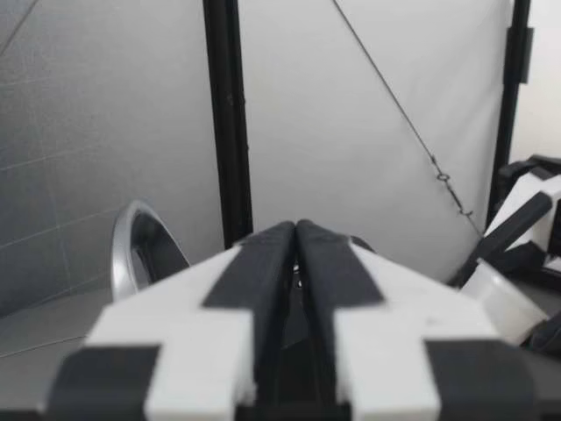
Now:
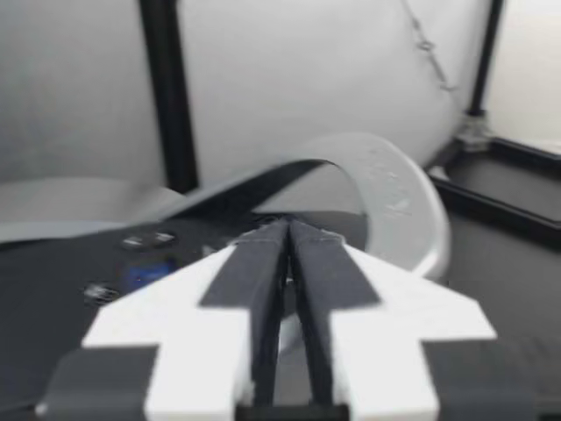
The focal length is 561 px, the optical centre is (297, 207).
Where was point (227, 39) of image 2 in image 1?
[280, 175]
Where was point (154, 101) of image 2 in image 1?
[222, 224]
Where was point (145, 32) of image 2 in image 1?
[220, 171]
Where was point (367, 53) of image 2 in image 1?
[392, 184]
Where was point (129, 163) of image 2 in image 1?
hidden
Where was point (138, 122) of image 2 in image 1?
[208, 240]
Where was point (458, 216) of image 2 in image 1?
hidden
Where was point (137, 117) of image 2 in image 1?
[208, 236]
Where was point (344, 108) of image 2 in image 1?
[374, 230]
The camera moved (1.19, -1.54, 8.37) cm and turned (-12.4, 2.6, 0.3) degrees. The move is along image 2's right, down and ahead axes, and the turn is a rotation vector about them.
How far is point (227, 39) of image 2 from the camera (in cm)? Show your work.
Match in image 1: (280, 175)
Lens distortion: small
Corrected for the turn = (280, 175) rotated by (12.4, -2.6, -0.3) degrees = (253, 50)
Parallax in x = 253 - 227 = 26 px
Pixels from centre = 253 - 297 = -44 px
Depth = (focal length × move right - pixels from centre × move ahead) / parallax = (561 × 1.19 - (-44) × 8.37) / 26 = (667.59 - (-368.28)) / 26 = 1035.87 / 26 = 39.8 cm
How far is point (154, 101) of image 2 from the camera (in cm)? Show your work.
Match in image 1: (222, 224)
Lens distortion: small
Corrected for the turn = (222, 224) rotated by (12.4, -2.6, -0.3) degrees = (194, 101)
Parallax in x = 194 - 154 = 40 px
Pixels from centre = 194 - 297 = -103 px
Depth = (focal length × move right - pixels from centre × move ahead) / parallax = (561 × 1.19 - (-103) × 8.37) / 40 = (667.59 - (-862.11)) / 40 = 1529.7 / 40 = 38.2 cm
